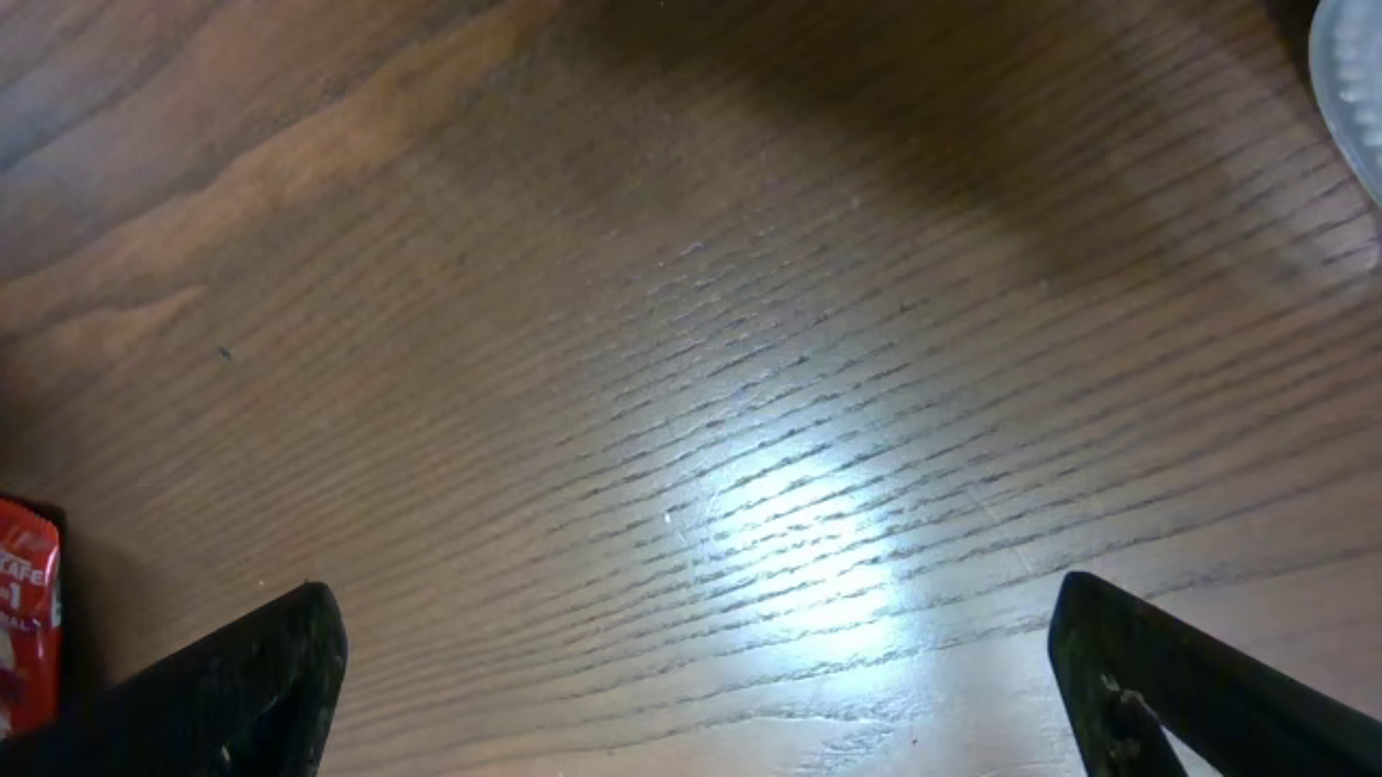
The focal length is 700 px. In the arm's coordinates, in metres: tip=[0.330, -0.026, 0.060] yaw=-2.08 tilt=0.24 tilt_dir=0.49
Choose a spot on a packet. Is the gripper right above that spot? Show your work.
Packet: pixel (39, 644)
Where the gripper would land: (749, 444)
Error right in the picture ≈ -0.234 m
Error up in the picture ≈ -0.092 m
Picture right, in the arm's axes = (cos(yaw), sin(yaw)) = (cos(-2.08), sin(-2.08)) = (-0.487, -0.873)
Picture up, in the arm's axes = (-sin(yaw), cos(yaw)) = (0.873, -0.487)
Move = error right × picture right + error up × picture up = -0.234 × (-0.487, -0.873) + (-0.092) × (0.873, -0.487) = (0.034, 0.249) m
Target = tip + move = (0.330, -0.026) + (0.034, 0.249) = (0.364, 0.223) m
Distance to move = √(0.034² + 0.249²) = 0.251 m
Lined up (within 0.02 m)? 0.251 ≥ 0.02, so no
